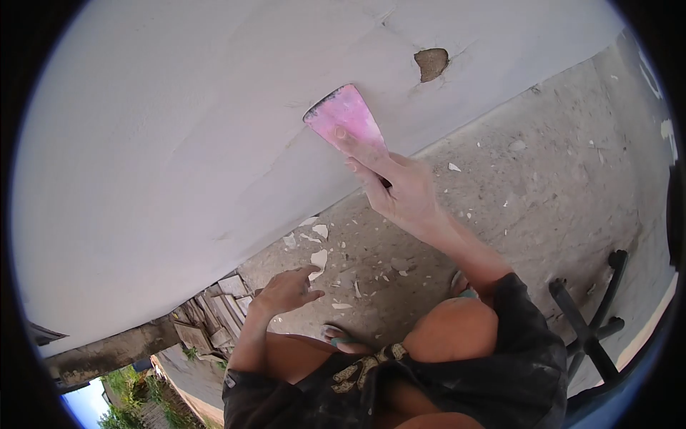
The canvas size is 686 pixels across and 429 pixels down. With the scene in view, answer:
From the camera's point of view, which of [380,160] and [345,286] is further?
[345,286]

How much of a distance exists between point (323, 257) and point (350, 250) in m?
0.087

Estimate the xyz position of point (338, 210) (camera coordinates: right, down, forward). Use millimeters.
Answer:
(-30, -14, 598)

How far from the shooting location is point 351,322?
634 millimetres

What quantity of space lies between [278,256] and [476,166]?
0.629 m

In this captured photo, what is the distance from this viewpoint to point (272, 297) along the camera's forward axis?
32.7 cm

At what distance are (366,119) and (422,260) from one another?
44.4cm

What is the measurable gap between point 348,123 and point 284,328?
817 millimetres

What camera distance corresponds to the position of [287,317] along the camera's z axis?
731 mm

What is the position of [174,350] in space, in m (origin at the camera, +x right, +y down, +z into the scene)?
(-1.676, 1.288, 1.287)

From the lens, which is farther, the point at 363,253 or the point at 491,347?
the point at 363,253

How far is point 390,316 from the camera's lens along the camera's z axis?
58.9 centimetres

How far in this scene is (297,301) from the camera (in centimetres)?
35.8

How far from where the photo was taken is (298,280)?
0.373 m

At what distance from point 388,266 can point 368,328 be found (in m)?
0.226

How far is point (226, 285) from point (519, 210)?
3.581ft

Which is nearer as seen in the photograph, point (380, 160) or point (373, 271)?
point (380, 160)

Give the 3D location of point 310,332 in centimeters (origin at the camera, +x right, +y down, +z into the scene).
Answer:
(-13.9, 41.7, 69.6)

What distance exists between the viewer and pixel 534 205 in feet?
1.331

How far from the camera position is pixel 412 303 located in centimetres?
56.2

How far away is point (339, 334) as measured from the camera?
2.080ft
